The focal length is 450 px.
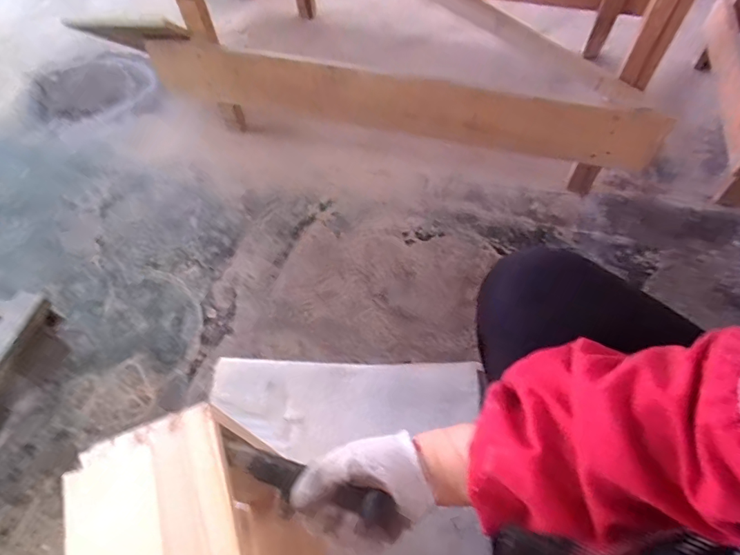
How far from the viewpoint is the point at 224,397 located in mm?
802

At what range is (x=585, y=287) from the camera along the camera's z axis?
17.69 inches

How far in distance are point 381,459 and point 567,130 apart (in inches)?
31.18

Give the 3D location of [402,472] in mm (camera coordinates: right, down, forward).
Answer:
(26, 157, 363)

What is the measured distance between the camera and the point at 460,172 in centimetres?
106.4

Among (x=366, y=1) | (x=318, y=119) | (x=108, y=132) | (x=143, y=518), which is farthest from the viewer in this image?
(x=366, y=1)

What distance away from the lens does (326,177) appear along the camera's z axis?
107.0cm

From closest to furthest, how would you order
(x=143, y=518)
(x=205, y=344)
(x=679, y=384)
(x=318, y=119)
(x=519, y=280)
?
(x=679, y=384), (x=143, y=518), (x=519, y=280), (x=205, y=344), (x=318, y=119)

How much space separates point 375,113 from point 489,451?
815 mm

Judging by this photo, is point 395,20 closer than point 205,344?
No

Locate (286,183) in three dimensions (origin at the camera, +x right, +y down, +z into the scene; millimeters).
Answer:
(-197, -223, 1070)

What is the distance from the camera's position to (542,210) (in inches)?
40.73

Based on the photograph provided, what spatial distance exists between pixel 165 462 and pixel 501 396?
0.876 ft

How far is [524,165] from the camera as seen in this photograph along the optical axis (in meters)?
1.019

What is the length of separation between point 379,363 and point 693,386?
60.1cm

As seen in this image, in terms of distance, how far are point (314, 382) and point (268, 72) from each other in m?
0.655

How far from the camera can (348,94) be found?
0.949 metres

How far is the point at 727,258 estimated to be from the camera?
3.114ft

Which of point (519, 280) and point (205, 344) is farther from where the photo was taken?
point (205, 344)

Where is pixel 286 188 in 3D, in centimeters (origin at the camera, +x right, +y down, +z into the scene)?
(-19.6, -21.1, 106.4)

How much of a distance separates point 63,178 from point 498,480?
3.962 feet

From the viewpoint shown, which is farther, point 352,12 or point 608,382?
point 352,12

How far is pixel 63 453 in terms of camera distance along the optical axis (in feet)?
2.574
